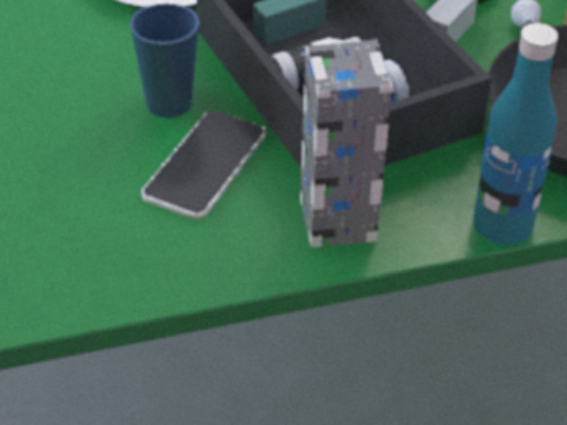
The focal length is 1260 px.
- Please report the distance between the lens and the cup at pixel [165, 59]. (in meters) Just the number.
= 1.31
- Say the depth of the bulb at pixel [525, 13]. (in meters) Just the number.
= 1.47
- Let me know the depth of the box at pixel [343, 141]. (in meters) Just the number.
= 1.15
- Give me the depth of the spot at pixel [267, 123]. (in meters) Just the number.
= 1.37
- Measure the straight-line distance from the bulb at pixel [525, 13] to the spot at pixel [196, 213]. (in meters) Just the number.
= 0.48
